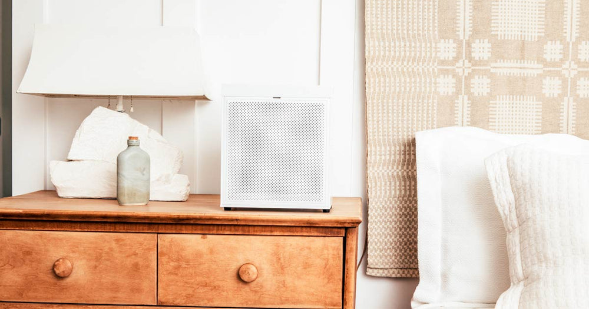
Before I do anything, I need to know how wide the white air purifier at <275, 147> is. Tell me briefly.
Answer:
Best guess: 31 cm.
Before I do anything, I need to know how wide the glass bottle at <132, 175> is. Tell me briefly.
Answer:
Best guess: 9 cm.
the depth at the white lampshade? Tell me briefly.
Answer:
Close to 175 cm.
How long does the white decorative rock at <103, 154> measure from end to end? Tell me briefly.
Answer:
Around 37 cm, longest side.
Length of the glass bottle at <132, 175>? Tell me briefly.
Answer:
Roughly 18 cm at its longest.
